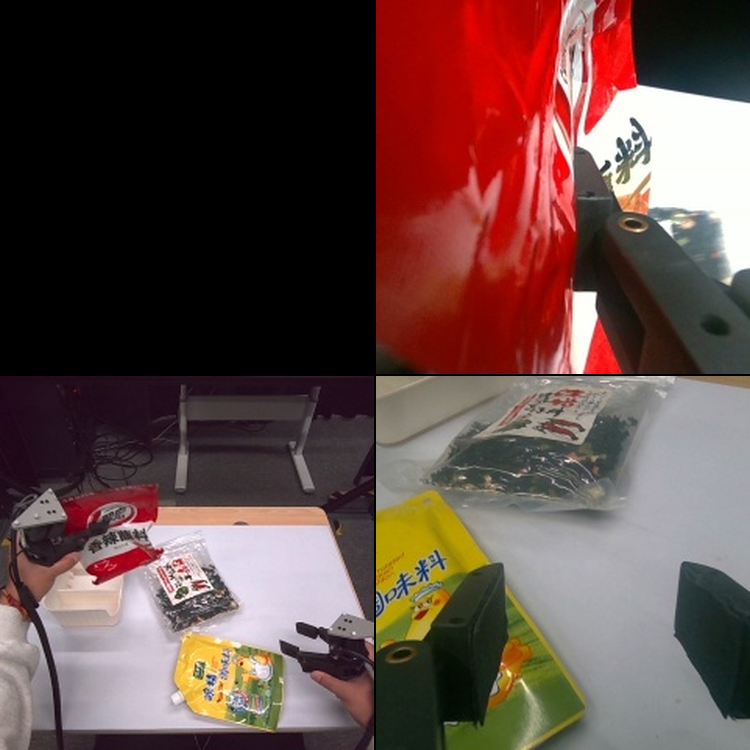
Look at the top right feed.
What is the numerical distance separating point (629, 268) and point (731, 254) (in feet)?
1.137

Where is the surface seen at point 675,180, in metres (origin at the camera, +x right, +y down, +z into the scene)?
(0.148, -0.009, 0.461)

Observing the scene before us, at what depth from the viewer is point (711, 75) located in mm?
628

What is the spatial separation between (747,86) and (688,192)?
0.940 feet

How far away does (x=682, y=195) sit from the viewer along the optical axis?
0.436m

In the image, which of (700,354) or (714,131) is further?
(714,131)

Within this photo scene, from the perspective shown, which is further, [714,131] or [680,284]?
[714,131]

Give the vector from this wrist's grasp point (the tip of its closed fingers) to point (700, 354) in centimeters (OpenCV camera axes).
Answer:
(2.2, 2.7, -6.2)

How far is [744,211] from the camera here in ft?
1.343

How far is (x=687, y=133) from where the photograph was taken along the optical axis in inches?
21.14

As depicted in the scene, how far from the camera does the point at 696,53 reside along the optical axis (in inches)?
24.62

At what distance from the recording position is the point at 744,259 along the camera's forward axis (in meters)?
0.361

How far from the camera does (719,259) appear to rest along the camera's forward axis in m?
0.343

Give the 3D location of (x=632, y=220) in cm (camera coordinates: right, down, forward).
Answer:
(1.6, 0.8, 8.1)

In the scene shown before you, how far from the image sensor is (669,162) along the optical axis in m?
0.487

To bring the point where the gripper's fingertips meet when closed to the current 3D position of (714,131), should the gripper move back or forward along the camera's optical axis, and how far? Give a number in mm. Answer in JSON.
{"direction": "forward", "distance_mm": 427}

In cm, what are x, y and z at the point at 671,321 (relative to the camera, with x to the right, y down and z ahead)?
(1.6, 2.0, 5.1)

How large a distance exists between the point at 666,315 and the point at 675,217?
342mm

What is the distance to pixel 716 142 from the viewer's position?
512 millimetres

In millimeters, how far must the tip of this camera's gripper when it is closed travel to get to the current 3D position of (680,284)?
58

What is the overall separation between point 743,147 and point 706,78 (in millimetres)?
195

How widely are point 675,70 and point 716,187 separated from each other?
31.1cm

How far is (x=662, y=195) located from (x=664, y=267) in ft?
1.280
